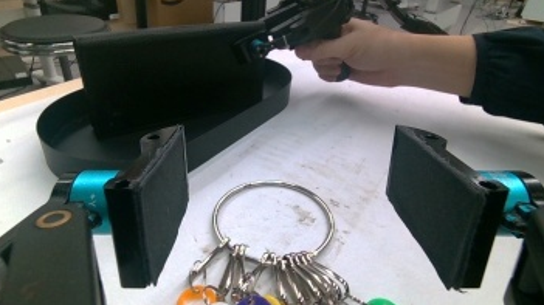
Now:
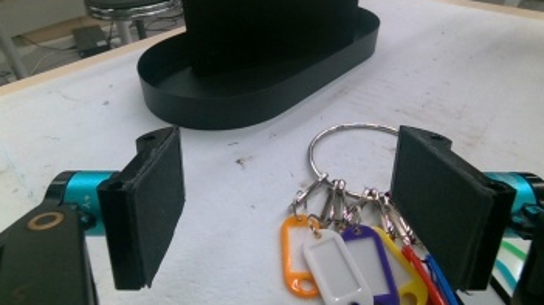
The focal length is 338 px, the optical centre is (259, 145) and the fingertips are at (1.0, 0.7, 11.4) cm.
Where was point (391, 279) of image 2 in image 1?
out of view
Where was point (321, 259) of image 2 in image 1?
out of view
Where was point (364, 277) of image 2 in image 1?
out of view
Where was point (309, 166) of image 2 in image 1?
[213, 229]
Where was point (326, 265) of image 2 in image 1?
out of view
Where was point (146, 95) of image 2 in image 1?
[46, 154]
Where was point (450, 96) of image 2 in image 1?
[351, 150]
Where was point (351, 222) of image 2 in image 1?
[247, 291]
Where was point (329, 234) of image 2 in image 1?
out of view
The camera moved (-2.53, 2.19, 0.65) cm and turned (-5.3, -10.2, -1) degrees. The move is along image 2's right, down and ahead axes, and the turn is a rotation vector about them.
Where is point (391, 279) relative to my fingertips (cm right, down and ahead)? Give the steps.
Same point in image 1: out of view, so can't triangulate
Depth ≈ 15.8 cm
Right of the camera = (x - centre x) · depth / focal length = (391 - 259) · 15.8 / 338 = 6.2 cm
Down from the camera = (y - centre y) · depth / focal length = (279 - 145) · 15.8 / 338 = 6.3 cm
From the fingertips = (right, down, depth) - fingertips = (6.2, 6.3, 15.8) - (1.0, 0.7, 11.4) = (5.2, 5.6, 4.4) cm
Would the fingertips close on that exact spot? no
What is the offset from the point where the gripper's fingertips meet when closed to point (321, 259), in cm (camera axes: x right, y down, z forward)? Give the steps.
Same point in image 1: out of view, so can't triangulate
Depth ≈ 17.2 cm
Right of the camera = (x - centre x) · depth / focal length = (321 - 259) · 17.2 / 338 = 3.2 cm
Down from the camera = (y - centre y) · depth / focal length = (259 - 145) · 17.2 / 338 = 5.8 cm
From the fingertips = (right, down, depth) - fingertips = (3.2, 5.8, 17.2) - (1.0, 0.7, 11.4) = (2.2, 5.1, 5.8) cm
Would the fingertips close on that exact spot? no
